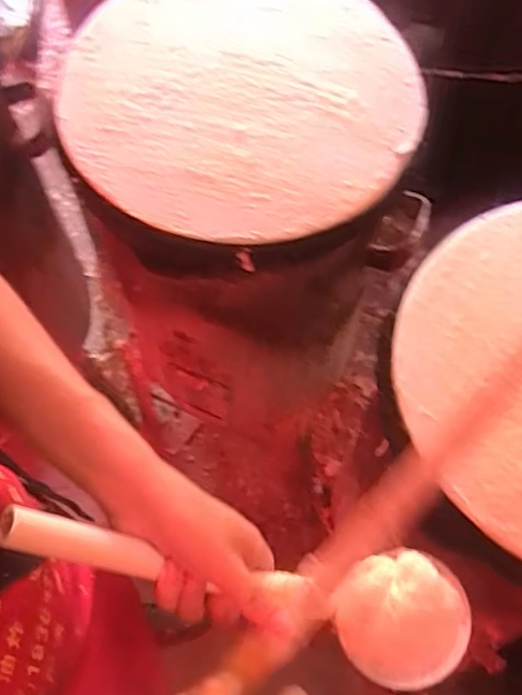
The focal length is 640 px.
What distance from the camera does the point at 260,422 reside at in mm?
1056

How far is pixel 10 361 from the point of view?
14.49 inches

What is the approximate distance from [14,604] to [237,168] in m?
0.464

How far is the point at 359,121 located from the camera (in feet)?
2.351

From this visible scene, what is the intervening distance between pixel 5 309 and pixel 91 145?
366 millimetres

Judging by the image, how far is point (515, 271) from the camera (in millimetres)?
620

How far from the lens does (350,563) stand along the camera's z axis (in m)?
0.386

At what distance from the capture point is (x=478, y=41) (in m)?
1.343

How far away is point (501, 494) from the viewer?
20.24 inches

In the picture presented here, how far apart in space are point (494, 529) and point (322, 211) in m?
0.346

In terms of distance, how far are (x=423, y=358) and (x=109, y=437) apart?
0.321 m

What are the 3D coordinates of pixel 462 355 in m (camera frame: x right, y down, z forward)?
(0.180, 0.012, 0.573)

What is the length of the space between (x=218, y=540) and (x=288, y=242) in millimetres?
366

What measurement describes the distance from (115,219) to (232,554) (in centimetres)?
42.8

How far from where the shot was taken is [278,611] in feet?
1.165

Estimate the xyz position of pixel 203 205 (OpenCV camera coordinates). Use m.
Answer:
(-0.055, -0.130, 0.660)

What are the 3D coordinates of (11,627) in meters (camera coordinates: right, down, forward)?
(-0.157, 0.178, 0.384)

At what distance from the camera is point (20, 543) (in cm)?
31.4
